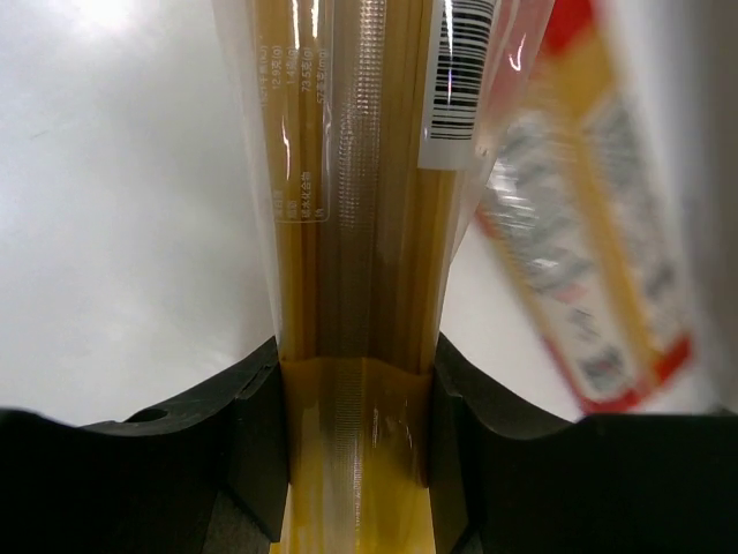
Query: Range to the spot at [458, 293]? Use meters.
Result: 0.233 meters
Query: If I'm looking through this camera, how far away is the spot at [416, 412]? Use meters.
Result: 0.105 meters
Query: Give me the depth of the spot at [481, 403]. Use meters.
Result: 0.082 meters
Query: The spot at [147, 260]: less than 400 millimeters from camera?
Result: Yes
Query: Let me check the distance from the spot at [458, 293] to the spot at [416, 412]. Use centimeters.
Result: 13.4 centimeters
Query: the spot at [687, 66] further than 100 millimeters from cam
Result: Yes
